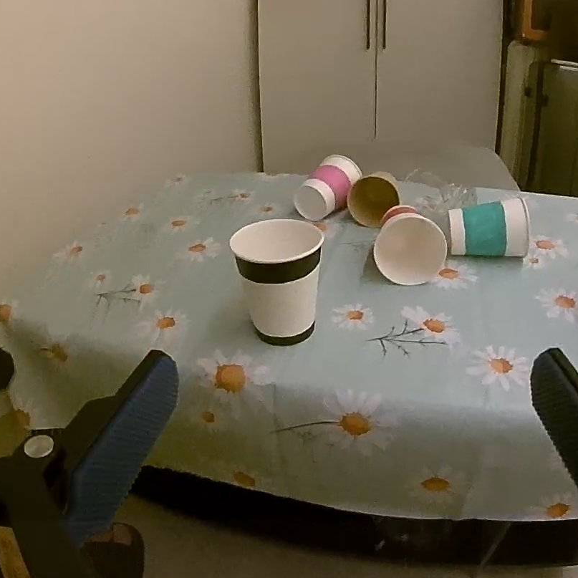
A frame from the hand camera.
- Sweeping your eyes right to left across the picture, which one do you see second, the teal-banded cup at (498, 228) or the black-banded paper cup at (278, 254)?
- The black-banded paper cup.
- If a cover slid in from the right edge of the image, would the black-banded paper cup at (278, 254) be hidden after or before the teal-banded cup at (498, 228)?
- After.
